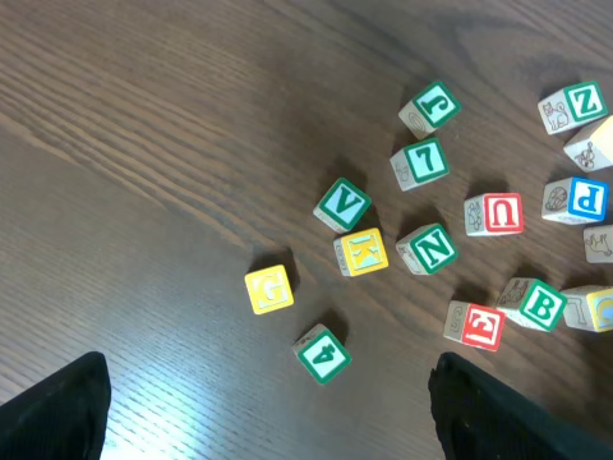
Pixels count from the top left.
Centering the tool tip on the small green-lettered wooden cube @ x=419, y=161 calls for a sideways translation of 11.7 cm right.
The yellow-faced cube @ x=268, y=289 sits 20.8 cm from the gripper's fingertips.
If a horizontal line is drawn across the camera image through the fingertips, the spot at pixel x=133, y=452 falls below it.
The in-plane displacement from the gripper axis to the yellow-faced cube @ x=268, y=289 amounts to 0.1 cm right and 10.0 cm down.
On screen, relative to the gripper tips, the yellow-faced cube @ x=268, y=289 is higher.
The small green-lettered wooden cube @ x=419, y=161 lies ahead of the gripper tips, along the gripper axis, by 23.8 cm.
